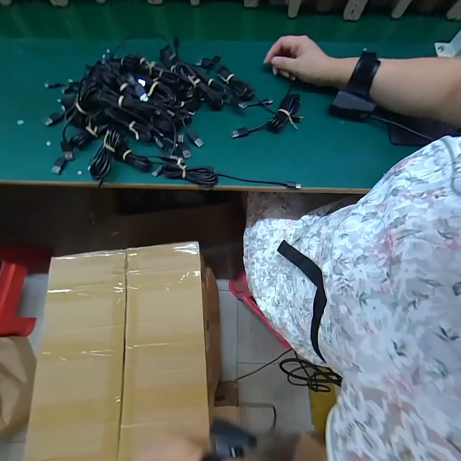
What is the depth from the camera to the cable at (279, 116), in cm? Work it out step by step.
Edge pixels: (231, 136), (293, 84)
Actual size across the view ≈ 14.8 cm
Apparent size = √((293 - 231)² + (136 - 84)²) = 81 px
Focal length ≈ 230 px
Distance from the camera = focal length · actual size / apparent size = 230 · 14.8 / 81 = 42.0 cm
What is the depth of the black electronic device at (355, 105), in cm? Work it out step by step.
Edge pixels: (332, 100), (372, 113)
Actual size across the view ≈ 7.5 cm
Apparent size = √((372 - 332)² + (113 - 100)²) = 42 px
Distance from the camera = focal length · actual size / apparent size = 230 · 7.5 / 42 = 41.1 cm
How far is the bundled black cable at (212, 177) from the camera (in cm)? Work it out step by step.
Edge pixels: (156, 157), (300, 188)
Actual size across the view ≈ 24.4 cm
Apparent size = √((300 - 156)² + (188 - 157)²) = 147 px
Distance from the camera = focal length · actual size / apparent size = 230 · 24.4 / 147 = 38.2 cm
